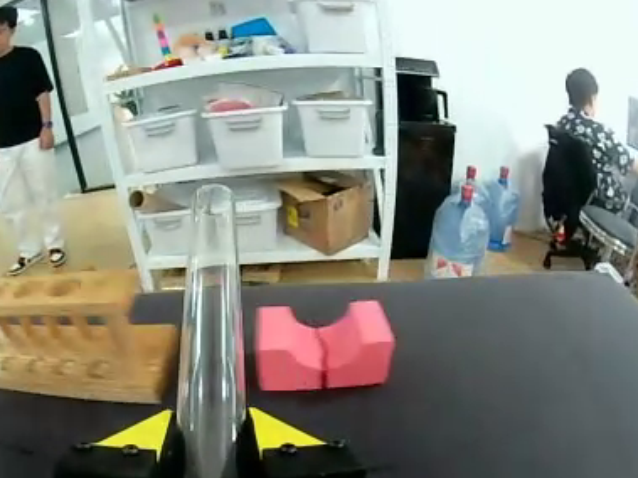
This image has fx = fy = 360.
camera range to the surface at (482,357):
25 cm
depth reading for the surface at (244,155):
127 cm
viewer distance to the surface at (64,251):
193 cm
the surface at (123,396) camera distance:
19 cm
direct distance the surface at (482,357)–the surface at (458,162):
195 cm
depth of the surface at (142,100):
160 cm
